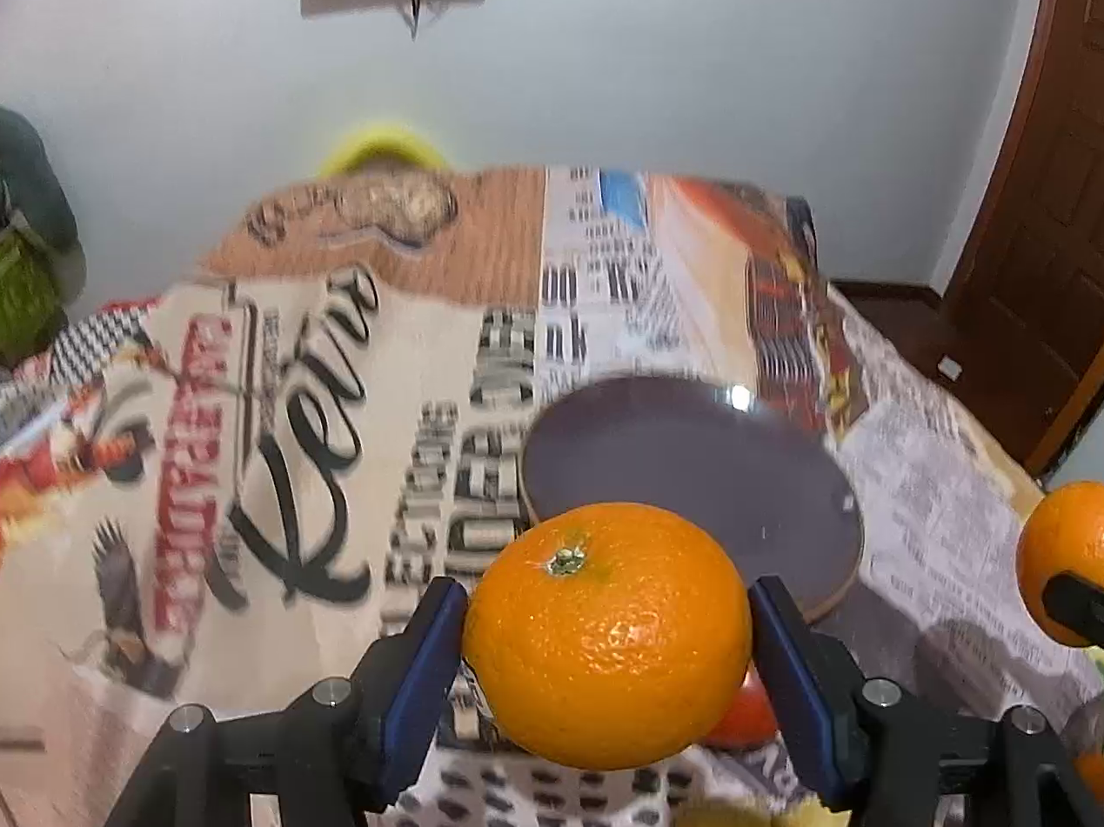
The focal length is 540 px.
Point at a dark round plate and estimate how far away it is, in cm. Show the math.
Location: (702, 450)
Endpoints: (538, 416), (862, 535)
Span in the image = √((862 − 538)² + (535 − 416)²) = 345 px
Real span ≈ 19.7 cm
Depth = focal length × real span / span in the image = 540 × 19.7 / 345 = 30.8 cm
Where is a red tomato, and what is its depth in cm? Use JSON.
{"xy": [750, 722], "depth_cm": 18.0}
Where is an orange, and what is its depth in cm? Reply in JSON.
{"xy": [605, 631], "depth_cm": 9.1}
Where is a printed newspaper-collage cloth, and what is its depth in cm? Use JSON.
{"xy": [248, 502], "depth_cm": 22.3}
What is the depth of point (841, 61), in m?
1.155
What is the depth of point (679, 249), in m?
0.489
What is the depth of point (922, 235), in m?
1.750
